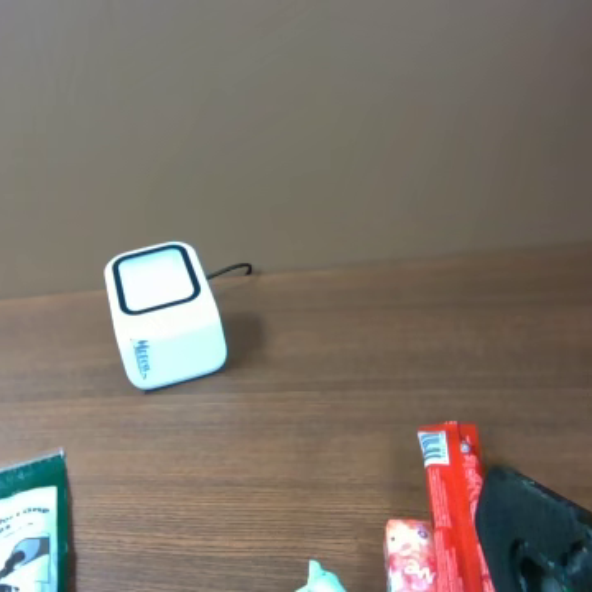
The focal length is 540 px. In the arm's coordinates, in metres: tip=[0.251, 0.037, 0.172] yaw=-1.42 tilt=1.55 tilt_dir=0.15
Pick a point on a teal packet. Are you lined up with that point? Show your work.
Teal packet: at (12, 551)
Spot straight below the gripper: below the image
Gap right in the image ≈ -0.164 m
Gap up in the image ≈ 0.155 m
Image right, in the arm's axes = (cos(yaw), sin(yaw)) = (cos(-1.42), sin(-1.42)) = (0.150, -0.989)
Image up, in the arm's axes = (-sin(yaw), cos(yaw)) = (0.989, 0.150)
Move = gap right * image right + gap up * image up = -0.164 * (0.150, -0.989) + 0.155 * (0.989, 0.150) = (0.129, 0.185) m
New position = tip + move = (0.251, 0.037) + (0.129, 0.185) = (0.380, 0.222) m
Length of the move = sqrt(0.129^2 + 0.185^2) = 0.226 m
Lined up (within 0.02 m)? 0.226 >= 0.02, so no
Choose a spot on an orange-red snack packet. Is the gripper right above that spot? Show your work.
Orange-red snack packet: at (449, 444)
Spot straight below the gripper: below the image
Gap right in the image ≈ 0.102 m
Gap up in the image ≈ 0.161 m
Image right, in the arm's axes = (cos(yaw), sin(yaw)) = (cos(-1.42), sin(-1.42)) = (0.150, -0.989)
Image up, in the arm's axes = (-sin(yaw), cos(yaw)) = (0.989, 0.150)
Move = gap right * image right + gap up * image up = 0.102 * (0.150, -0.989) + 0.161 * (0.989, 0.150) = (0.175, -0.077) m
New position = tip + move = (0.251, 0.037) + (0.175, -0.077) = (0.426, -0.040) m
Length of the move = sqrt(0.175^2 + (-0.077)^2) = 0.191 m
Lined up (within 0.02 m)? 0.191 >= 0.02, so no
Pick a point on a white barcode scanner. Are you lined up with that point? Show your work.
White barcode scanner: at (161, 298)
Spot straight below the gripper: below the image
Gap right in the image ≈ -0.074 m
Gap up in the image ≈ 0.349 m
Image right, in the arm's axes = (cos(yaw), sin(yaw)) = (cos(-1.42), sin(-1.42)) = (0.150, -0.989)
Image up, in the arm's axes = (-sin(yaw), cos(yaw)) = (0.989, 0.150)
Move = gap right * image right + gap up * image up = -0.074 * (0.150, -0.989) + 0.349 * (0.989, 0.150) = (0.334, 0.126) m
New position = tip + move = (0.251, 0.037) + (0.334, 0.126) = (0.585, 0.163) m
Length of the move = sqrt(0.334^2 + 0.126^2) = 0.357 m
Lined up (within 0.02 m)? 0.357 >= 0.02, so no
